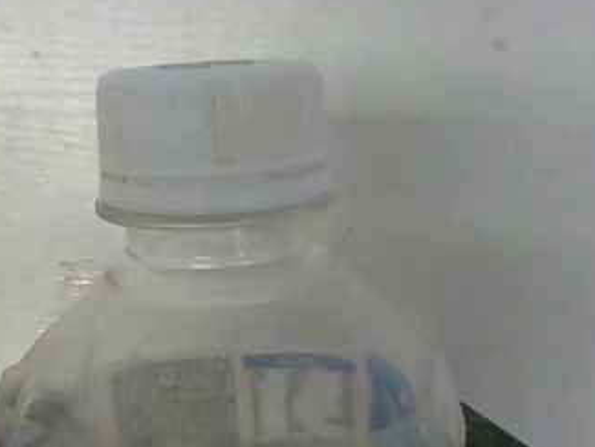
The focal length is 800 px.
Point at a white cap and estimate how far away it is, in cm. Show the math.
Pixel: (207, 125)
Opposite edges: (206, 62), (215, 219)
Apparent span = sqrt((215 - 206)**2 + (219 - 62)**2) = 157 px
Real span ~ 2.2 cm
Depth = focal length * real span / apparent span = 800 * 2.2 / 157 = 11.2 cm
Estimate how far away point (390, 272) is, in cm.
21.7
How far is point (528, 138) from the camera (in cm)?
20.9
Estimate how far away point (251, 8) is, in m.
0.20
